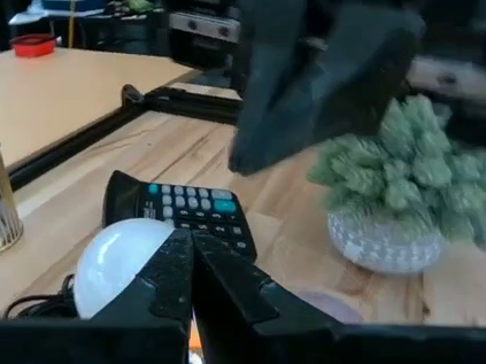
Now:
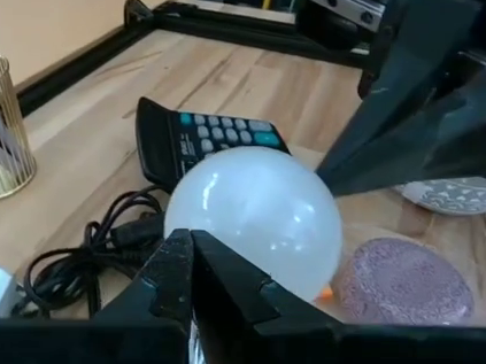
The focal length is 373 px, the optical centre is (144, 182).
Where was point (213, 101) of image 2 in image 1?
[185, 174]
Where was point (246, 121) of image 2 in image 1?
[209, 190]
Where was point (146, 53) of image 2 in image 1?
[135, 131]
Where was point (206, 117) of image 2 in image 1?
[172, 187]
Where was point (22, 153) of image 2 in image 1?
[10, 219]
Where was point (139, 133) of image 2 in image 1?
[106, 201]
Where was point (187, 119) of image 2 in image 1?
[155, 189]
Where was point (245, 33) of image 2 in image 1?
[224, 113]
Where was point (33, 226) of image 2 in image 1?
[12, 282]
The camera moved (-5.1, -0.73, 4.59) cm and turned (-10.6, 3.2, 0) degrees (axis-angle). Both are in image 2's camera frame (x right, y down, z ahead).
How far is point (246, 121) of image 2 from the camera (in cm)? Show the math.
Match in image 1: (209, 190)
Lens distortion: small
With the camera's turn undone = (209, 190) rotated by (10.6, -3.2, 0) degrees = (188, 121)
Parallax in x = 188 - 246 = -58 px
Pixels from centre = 188 - 144 = 44 px
Depth = (focal length × move right - pixels from centre × move ahead) / parallax = (373 × (-5.1) - 44 × 4.59) / (-58) = (-1902.3 - 201.96) / (-58) = -2104.26 / (-58) = 36.3 cm
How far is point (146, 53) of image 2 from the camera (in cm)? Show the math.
Match in image 1: (135, 131)
Lens distortion: small
With the camera's turn undone = (135, 131) rotated by (10.6, -3.2, 0) degrees = (113, 58)
Parallax in x = 113 - 146 = -33 px
Pixels from centre = 113 - 144 = -31 px
Depth = (focal length × move right - pixels from centre × move ahead) / parallax = (373 × (-5.1) - (-31) × 4.59) / (-33) = (-1902.3 - (-142.29)) / (-33) = -1760.01 / (-33) = 53.3 cm
